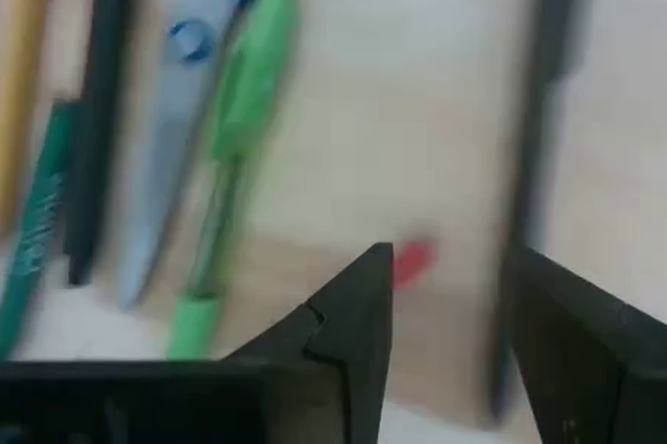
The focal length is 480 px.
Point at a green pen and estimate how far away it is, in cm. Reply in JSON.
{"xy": [255, 64], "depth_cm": 12.7}
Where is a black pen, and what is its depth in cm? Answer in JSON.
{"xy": [85, 213], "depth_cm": 13.6}
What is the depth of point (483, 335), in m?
0.143
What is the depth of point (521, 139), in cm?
13.4
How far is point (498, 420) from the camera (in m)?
0.147
